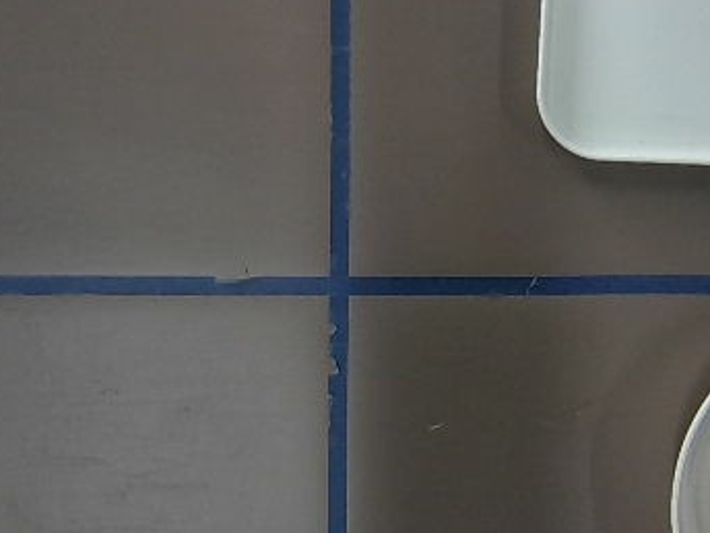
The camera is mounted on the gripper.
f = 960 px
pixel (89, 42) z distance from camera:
48.1 centimeters
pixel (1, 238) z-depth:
48.8 centimeters
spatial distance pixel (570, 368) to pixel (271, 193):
18.0 centimeters
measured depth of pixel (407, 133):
48.8 centimeters
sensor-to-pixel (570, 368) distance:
49.9 centimeters
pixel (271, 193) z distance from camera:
48.9 centimeters
